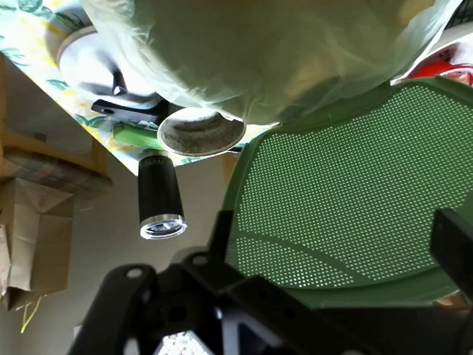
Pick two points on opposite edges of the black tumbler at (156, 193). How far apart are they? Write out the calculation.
True span ~ 7.9 cm
Endpoints: (138, 195), (179, 192)
Span in the image = sqrt((179 - 138)**2 + (195 - 192)**2) = 41 px
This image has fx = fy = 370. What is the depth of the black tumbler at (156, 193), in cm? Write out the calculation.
Distance = focal length * true span / span in the image = 370 * 7.9 / 41 = 71.3 cm
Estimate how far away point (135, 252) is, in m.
1.55
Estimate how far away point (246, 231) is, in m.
0.31
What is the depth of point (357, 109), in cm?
34.5
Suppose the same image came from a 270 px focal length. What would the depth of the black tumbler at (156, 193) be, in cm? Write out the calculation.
Distance = focal length * true span / span in the image = 270 * 7.9 / 41 = 52.0 cm
